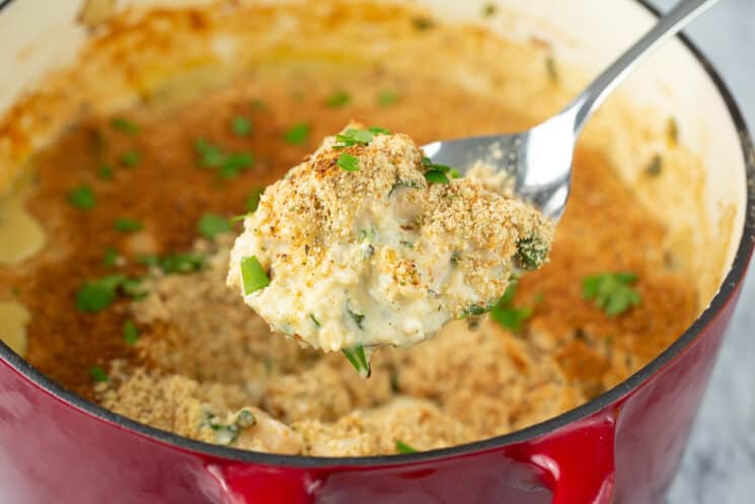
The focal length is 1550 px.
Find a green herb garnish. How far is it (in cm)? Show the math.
Location: (611, 291)
Opposite edges: (582, 286), (638, 296)
Size in pixels = sqrt((638 - 582)**2 + (296 - 286)**2) = 57 px
Actual size ~ 1.9 cm
Distance from the camera = focal length * actual size / size in pixels = 1550 * 1.9 / 57 = 51.7 cm
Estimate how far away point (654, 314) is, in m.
0.502
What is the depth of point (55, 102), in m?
0.546
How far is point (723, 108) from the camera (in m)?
0.466
